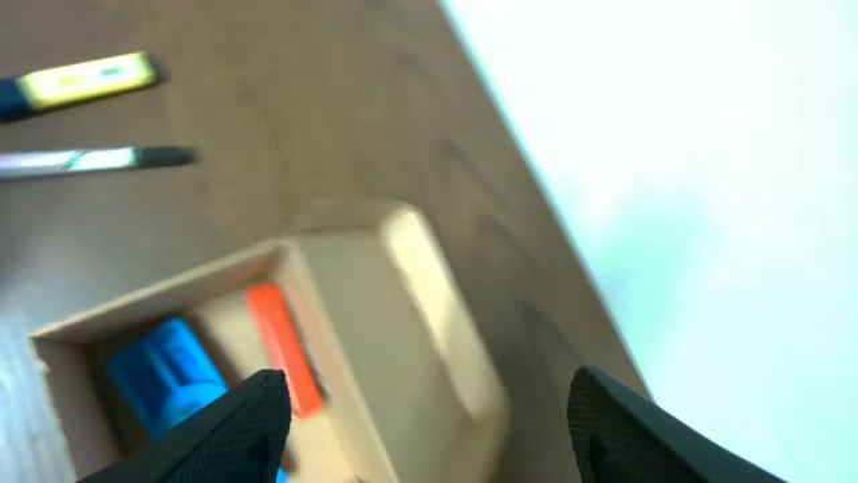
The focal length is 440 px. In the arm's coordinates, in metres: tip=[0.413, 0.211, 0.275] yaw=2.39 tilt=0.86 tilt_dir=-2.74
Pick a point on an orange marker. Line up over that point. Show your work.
Orange marker: at (266, 301)
Going straight down, the gripper lands at: (272, 391)
Gap right in the picture ~ -0.015 m
Gap up in the picture ~ 0.066 m
Picture right, in the arm's axes = (cos(yaw), sin(yaw)) = (cos(2.39), sin(2.39)) = (-0.731, 0.683)
Picture up, in the arm's axes = (-sin(yaw), cos(yaw)) = (-0.683, -0.731)
Move = gap right * picture right + gap up * picture up = -0.015 * (-0.731, 0.683) + 0.066 * (-0.683, -0.731) = (-0.034, -0.058) m
Goal = tip + move = (0.413, 0.211) + (-0.034, -0.058) = (0.379, 0.153) m
Distance to move = sqrt((-0.034)**2 + (-0.058)**2) = 0.067 m
Already lined up (within 0.02 m)? 0.067 >= 0.02, so no
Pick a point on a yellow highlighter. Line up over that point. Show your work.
Yellow highlighter: at (40, 91)
Going straight down, the gripper lands at: (272, 391)
Gap right in the picture ~ -0.189 m
Gap up in the picture ~ 0.207 m
Picture right, in the arm's axes = (cos(yaw), sin(yaw)) = (cos(2.39), sin(2.39)) = (-0.731, 0.683)
Picture up, in the arm's axes = (-sin(yaw), cos(yaw)) = (-0.683, -0.731)
Move = gap right * picture right + gap up * picture up = -0.189 * (-0.731, 0.683) + 0.207 * (-0.683, -0.731) = (-0.003, -0.280) m
Goal = tip + move = (0.413, 0.211) + (-0.003, -0.280) = (0.410, -0.069) m
Distance to move = sqrt((-0.003)**2 + (-0.280)**2) = 0.280 m
Already lined up (within 0.02 m)? 0.280 >= 0.02, so no
